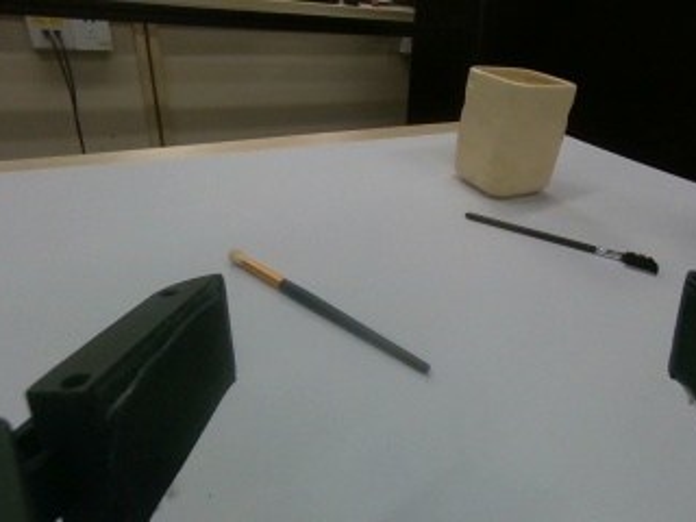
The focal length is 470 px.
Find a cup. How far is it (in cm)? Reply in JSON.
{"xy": [518, 98], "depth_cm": 41.0}
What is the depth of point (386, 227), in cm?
38.4
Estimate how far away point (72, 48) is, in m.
1.20
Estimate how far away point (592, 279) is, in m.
0.35
